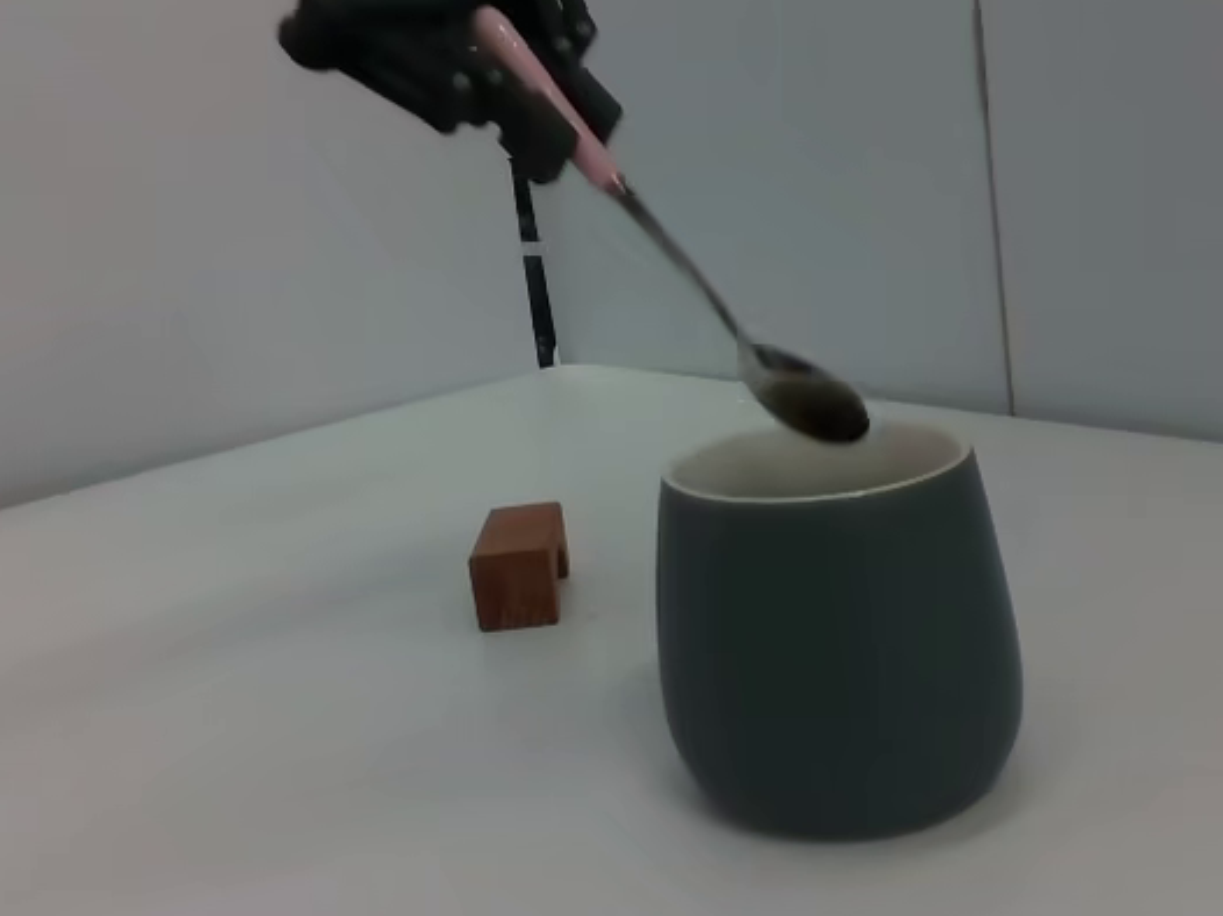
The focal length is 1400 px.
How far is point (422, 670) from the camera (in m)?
0.517
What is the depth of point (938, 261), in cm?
75.4
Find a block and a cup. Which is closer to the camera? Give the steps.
Block: at (519, 561), depth: about 54.5 cm
Cup: at (833, 603), depth: about 34.5 cm
Compare the depths: 34.5 < 54.5
Answer: cup
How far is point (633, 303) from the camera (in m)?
1.002
